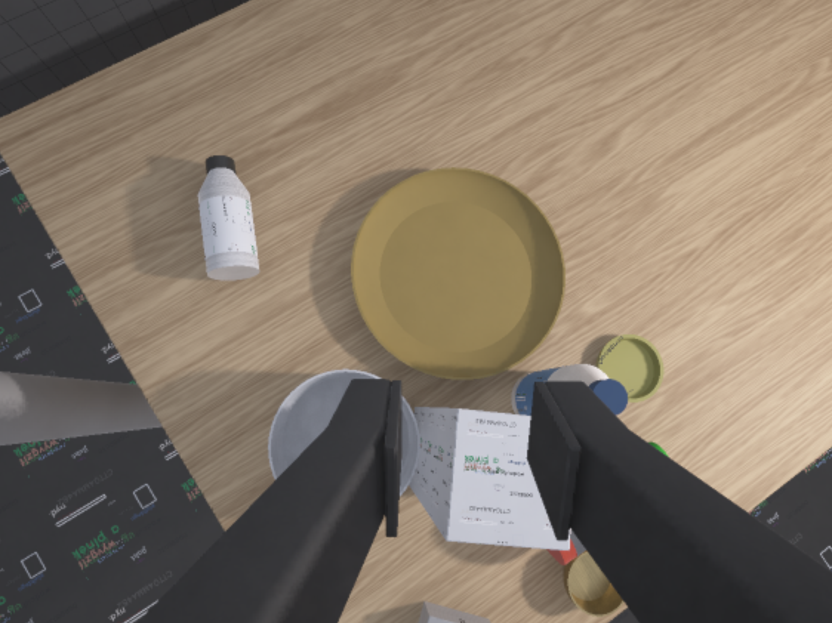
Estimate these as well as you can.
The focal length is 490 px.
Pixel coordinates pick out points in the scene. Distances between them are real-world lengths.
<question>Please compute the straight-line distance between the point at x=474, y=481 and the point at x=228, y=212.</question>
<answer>363 mm</answer>
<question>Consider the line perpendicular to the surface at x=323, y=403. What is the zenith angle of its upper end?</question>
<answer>0°</answer>
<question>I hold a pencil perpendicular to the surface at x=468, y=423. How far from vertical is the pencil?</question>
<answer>0°</answer>
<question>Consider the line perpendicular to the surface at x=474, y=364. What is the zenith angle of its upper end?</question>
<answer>30°</answer>
